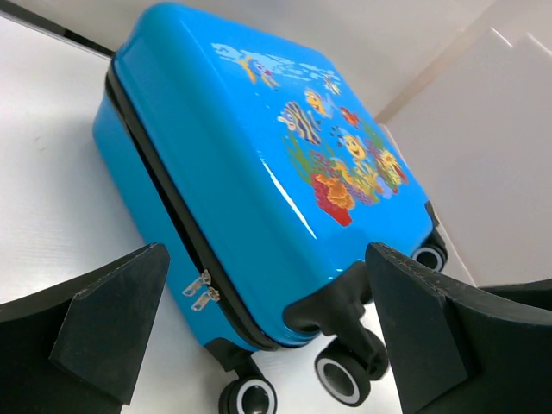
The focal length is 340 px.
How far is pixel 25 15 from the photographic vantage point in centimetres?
50.8

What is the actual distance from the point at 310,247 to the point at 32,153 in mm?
357

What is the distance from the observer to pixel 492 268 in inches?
28.48

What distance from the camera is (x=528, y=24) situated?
2.405 ft

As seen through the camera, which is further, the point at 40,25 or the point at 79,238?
the point at 40,25

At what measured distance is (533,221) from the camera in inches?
26.77

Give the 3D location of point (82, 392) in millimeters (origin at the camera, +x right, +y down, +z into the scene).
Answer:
(-51, 47, 87)

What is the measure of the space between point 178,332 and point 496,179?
0.724 metres

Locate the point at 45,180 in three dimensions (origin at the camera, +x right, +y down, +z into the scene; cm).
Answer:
(-27.5, -3.7, 39.3)

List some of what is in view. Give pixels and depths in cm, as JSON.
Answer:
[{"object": "wheel", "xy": [345, 379], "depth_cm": 32.2}, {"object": "zipper pulls", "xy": [204, 293], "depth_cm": 36.0}, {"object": "luggage", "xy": [259, 172], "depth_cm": 30.1}]

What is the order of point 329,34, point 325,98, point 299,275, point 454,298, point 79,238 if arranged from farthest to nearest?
point 329,34 → point 325,98 → point 79,238 → point 299,275 → point 454,298

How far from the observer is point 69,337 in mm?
82

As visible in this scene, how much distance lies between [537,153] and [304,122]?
58.1 cm

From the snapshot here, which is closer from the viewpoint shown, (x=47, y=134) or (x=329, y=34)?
(x=47, y=134)

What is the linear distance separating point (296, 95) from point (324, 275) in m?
0.241

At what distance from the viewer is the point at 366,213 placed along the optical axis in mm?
375

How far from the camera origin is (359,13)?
67.8cm

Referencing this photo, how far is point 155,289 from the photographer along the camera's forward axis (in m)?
0.138
